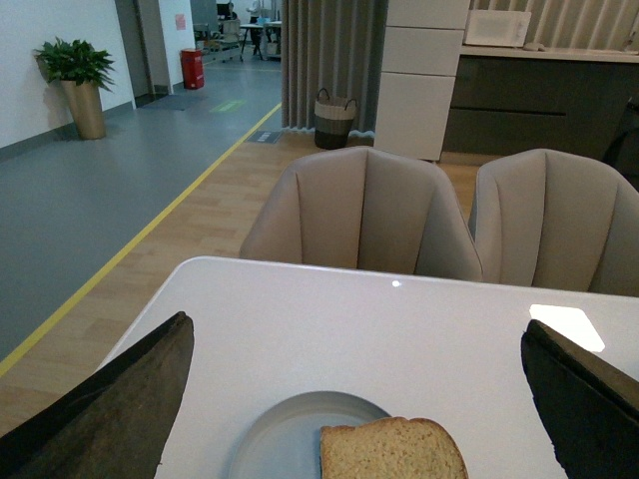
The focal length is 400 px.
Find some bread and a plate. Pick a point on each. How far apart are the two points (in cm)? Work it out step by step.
Bread: at (393, 451), depth: about 41.0 cm
Plate: at (279, 439), depth: about 45.5 cm
Difference across the image: about 12.4 cm
Depth difference = 45.5 - 41.0 = 4.5 cm
Total distance = sqrt(difference across the image^2 + depth difference^2) = sqrt(12.4^2 + 4.5^2) = 13.2 cm
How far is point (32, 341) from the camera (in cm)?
156.9
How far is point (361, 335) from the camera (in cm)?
62.0
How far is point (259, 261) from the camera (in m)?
0.812
